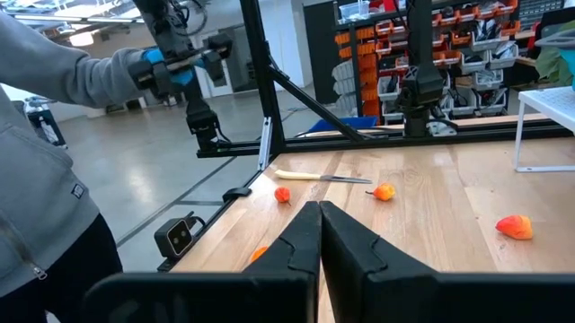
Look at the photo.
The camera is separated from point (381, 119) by 2413 mm.
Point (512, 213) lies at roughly 397 mm from the camera.
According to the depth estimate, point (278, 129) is 791 mm from the camera.
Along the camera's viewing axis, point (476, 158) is 569 mm out.
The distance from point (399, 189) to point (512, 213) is 166 mm.
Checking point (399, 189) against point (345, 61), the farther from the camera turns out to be point (345, 61).
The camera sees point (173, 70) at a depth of 518 mm.
